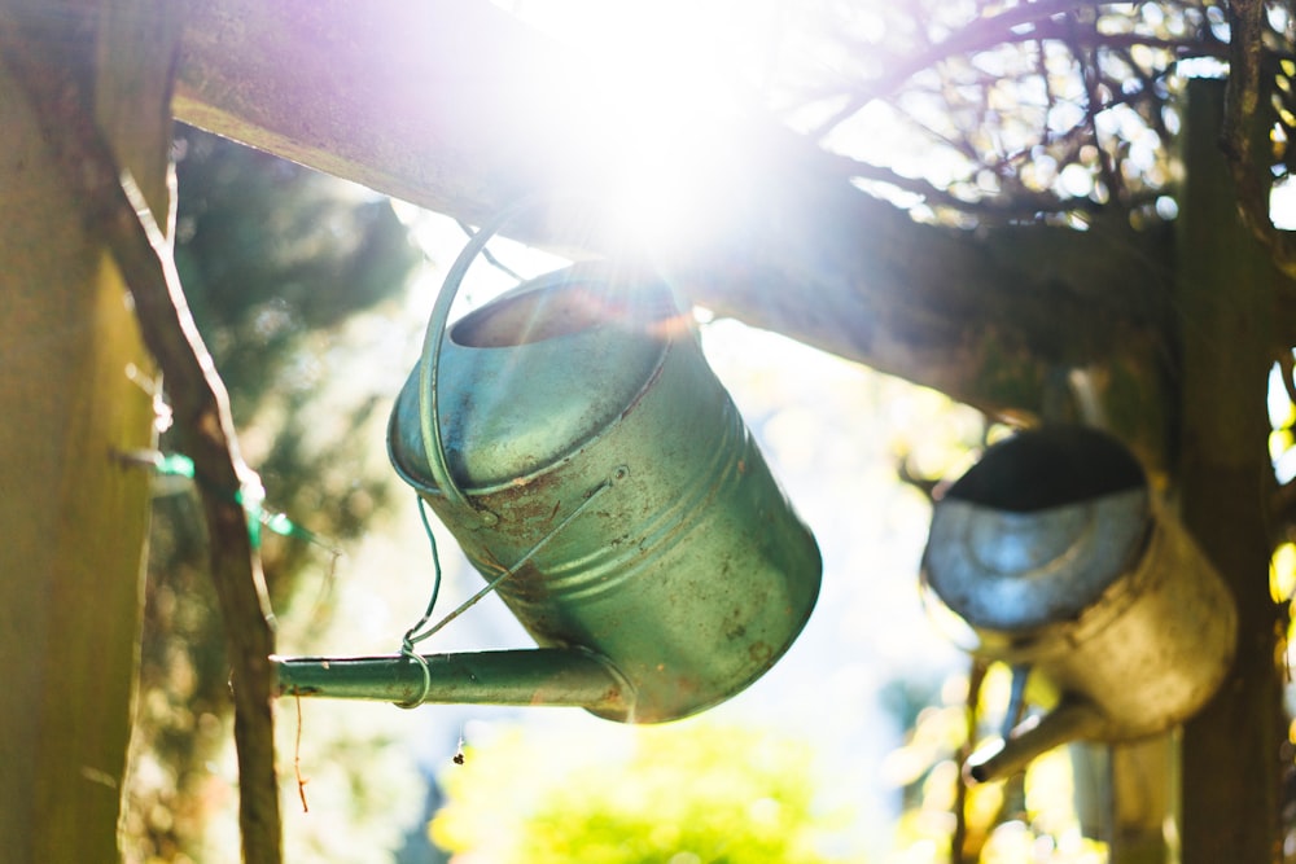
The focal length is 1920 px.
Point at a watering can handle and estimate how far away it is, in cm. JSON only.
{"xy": [437, 341], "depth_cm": 125.4}
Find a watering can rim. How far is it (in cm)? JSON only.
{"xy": [583, 333], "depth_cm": 133.7}
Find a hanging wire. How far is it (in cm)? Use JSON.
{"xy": [486, 590], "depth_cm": 128.0}
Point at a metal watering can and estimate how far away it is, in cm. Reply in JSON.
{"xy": [591, 505], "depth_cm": 130.5}
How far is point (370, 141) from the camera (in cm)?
143.2
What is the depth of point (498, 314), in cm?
146.4
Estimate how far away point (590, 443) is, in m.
1.294
